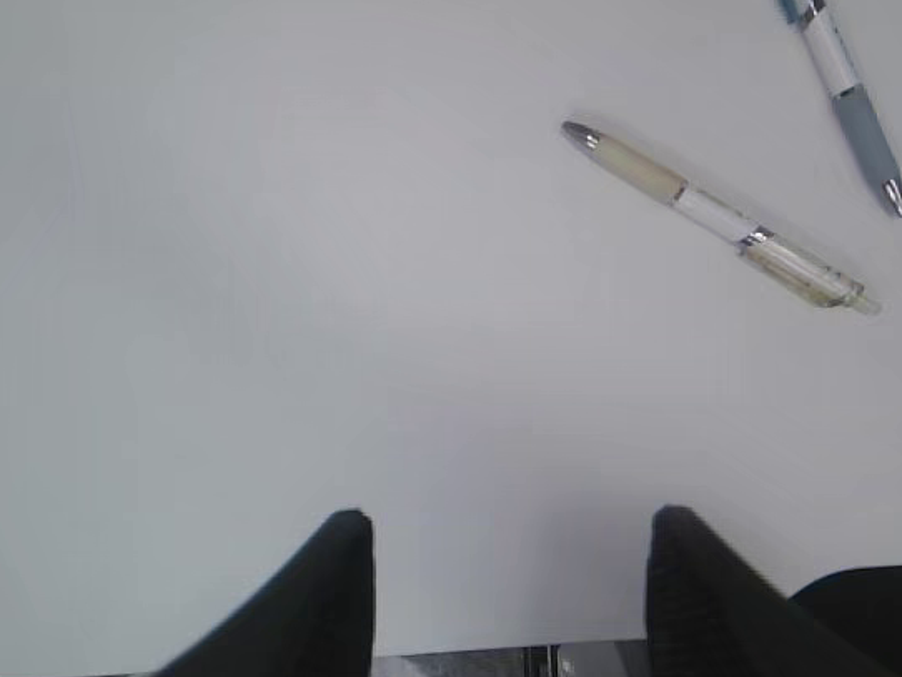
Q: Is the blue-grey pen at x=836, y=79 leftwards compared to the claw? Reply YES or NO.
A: NO
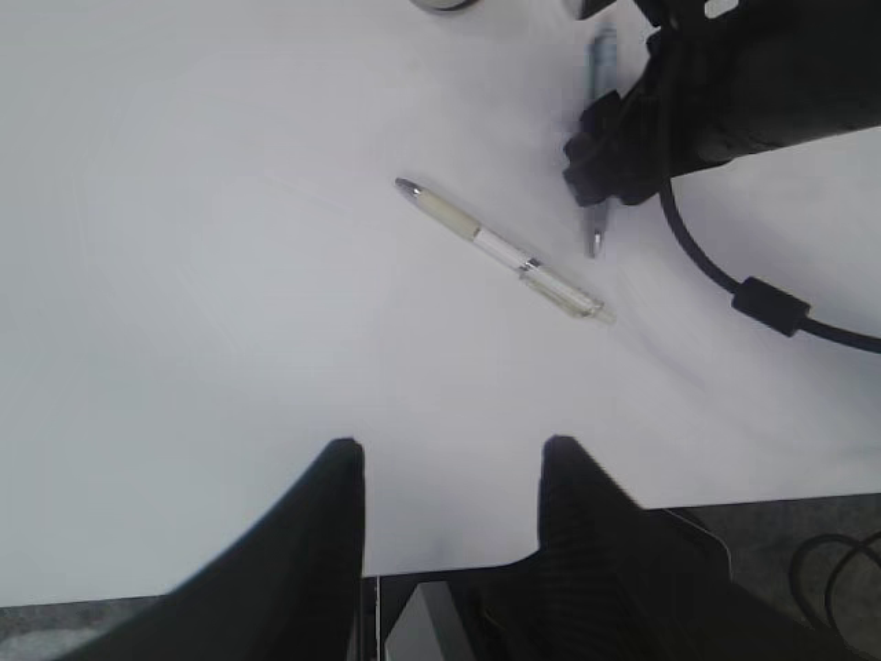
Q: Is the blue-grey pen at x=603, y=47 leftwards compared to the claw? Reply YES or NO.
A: NO
